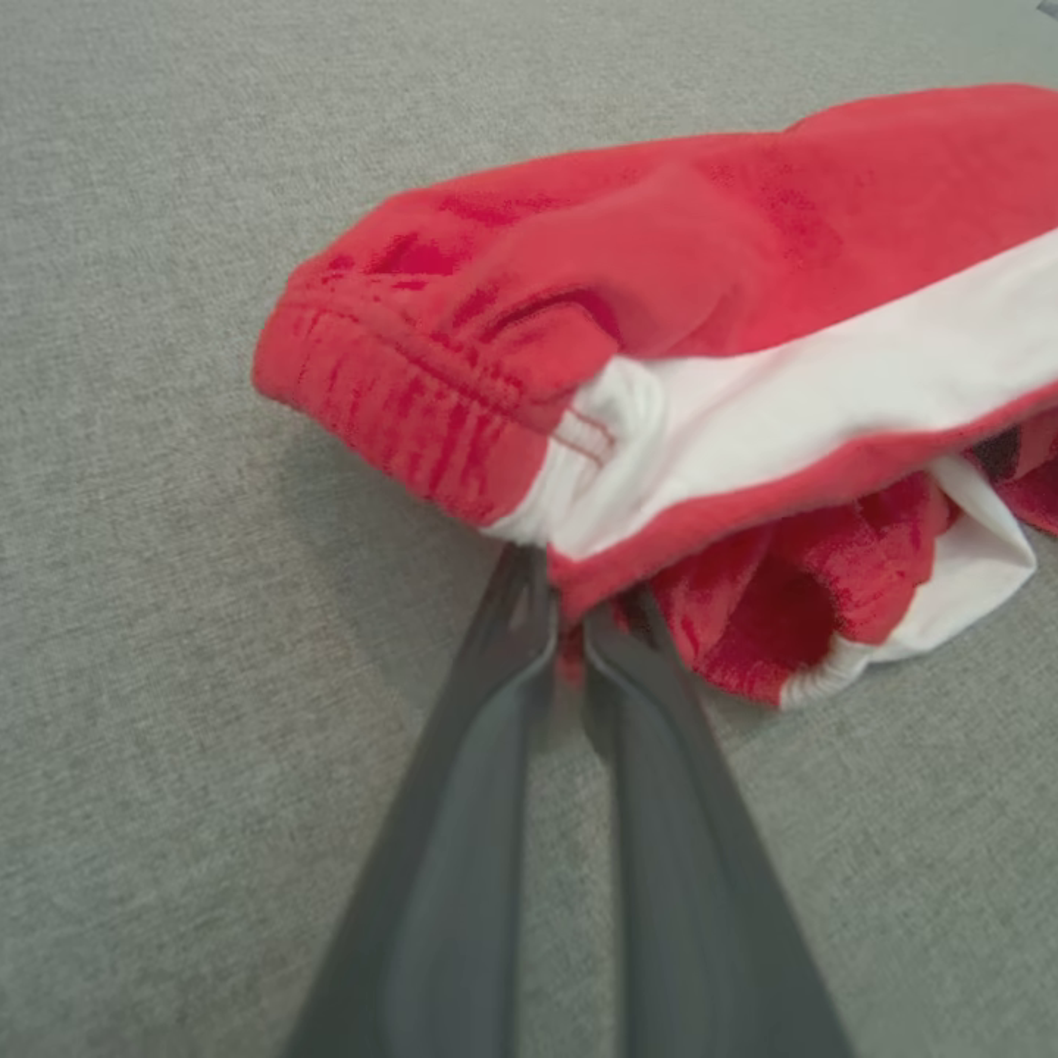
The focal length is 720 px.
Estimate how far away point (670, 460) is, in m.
0.093
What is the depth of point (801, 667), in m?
0.134
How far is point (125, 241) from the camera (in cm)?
17.1
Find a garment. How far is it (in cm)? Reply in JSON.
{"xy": [745, 362], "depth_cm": 10.2}
